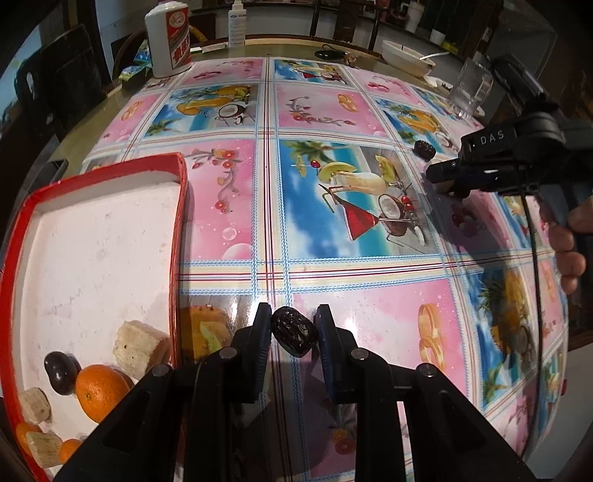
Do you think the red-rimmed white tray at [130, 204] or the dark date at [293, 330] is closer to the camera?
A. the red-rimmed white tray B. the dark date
B
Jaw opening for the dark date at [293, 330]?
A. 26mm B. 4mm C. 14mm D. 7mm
A
